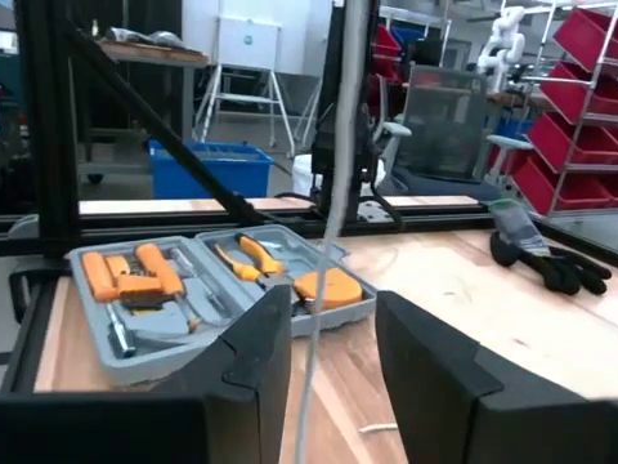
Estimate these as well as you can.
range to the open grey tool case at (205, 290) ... 37.7 cm.
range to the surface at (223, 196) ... 50.1 cm.
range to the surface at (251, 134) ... 471.1 cm.
